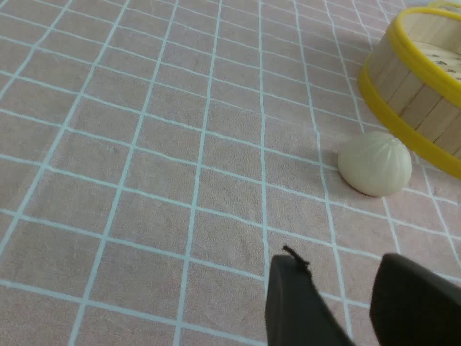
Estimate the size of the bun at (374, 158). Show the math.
True size ≈ 4.9 cm
Edge pixels: (374, 131), (374, 196)
Apparent size = 196 − 131 = 65 px
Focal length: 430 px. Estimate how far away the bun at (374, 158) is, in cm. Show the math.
Depth = focal length × true size ÷ apparent size = 430 × 4.9 ÷ 65 = 32.4 cm
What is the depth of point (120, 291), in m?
0.222
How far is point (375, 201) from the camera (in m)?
0.339
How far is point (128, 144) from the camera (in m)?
0.303
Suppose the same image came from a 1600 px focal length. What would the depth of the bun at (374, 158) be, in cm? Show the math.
Depth = focal length × true size ÷ apparent size = 1600 × 4.9 ÷ 65 = 120.6 cm
